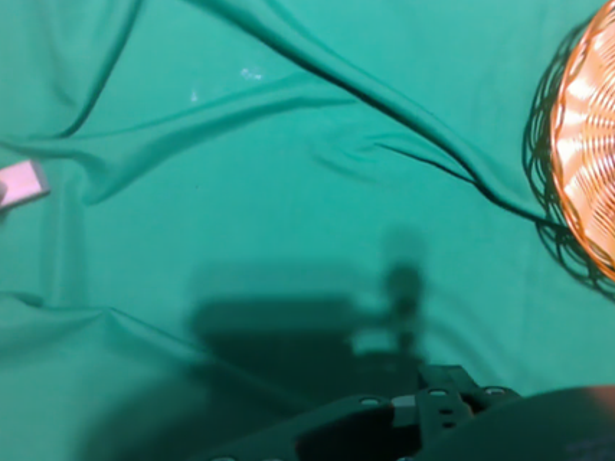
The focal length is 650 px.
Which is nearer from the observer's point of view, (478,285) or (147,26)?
(147,26)

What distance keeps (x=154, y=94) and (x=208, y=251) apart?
10.0 centimetres

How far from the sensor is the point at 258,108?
40.4 centimetres

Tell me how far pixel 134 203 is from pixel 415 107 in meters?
0.18

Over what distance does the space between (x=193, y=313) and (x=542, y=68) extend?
10.86 inches

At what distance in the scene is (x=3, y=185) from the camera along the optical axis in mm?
370

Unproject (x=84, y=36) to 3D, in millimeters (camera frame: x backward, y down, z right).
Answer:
(-385, -112, -129)

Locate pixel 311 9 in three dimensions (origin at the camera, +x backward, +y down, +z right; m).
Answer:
(-0.403, -0.136, 0.003)

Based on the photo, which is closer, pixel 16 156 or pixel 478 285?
pixel 16 156

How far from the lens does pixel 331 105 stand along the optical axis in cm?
41.0

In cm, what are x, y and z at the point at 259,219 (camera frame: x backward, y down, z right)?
(-41.0, -0.7, -3.0)

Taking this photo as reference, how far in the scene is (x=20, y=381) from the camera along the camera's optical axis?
0.40 meters

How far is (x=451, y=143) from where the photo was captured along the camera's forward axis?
41.6 centimetres

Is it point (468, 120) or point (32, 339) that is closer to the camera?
point (32, 339)

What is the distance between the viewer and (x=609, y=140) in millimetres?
422

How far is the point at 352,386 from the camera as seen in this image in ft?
1.39

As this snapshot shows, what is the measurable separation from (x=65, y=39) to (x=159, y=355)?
195mm

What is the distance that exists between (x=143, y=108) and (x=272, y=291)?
0.449 ft

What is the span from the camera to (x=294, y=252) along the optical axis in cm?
41.4

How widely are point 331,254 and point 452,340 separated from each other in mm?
101

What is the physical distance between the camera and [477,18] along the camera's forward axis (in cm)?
41.7
